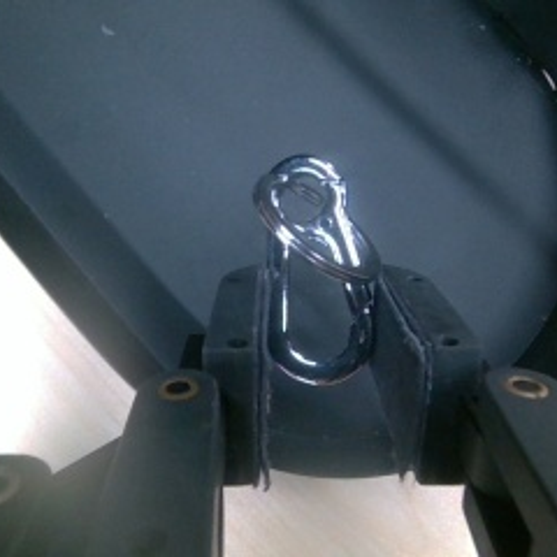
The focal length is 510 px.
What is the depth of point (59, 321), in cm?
16.1
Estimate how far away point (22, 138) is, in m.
0.163
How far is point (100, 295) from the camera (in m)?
0.159
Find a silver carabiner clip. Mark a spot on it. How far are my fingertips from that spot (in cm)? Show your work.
Where the fingertips would meet: at (315, 307), depth ≈ 11.2 cm
Silver carabiner clip: at (326, 237), depth ≈ 10.8 cm
Ahead = object depth − fingertip depth = 10.8 − 11.2 = -0.4 cm
Right of the fingertips ≈ 0.2 cm
Down from the fingertips ≈ -1.5 cm
Total distance = √(ahead² + right² + down²) = √((-0.4)² + 0.2² + (-1.5)²) = 1.6 cm
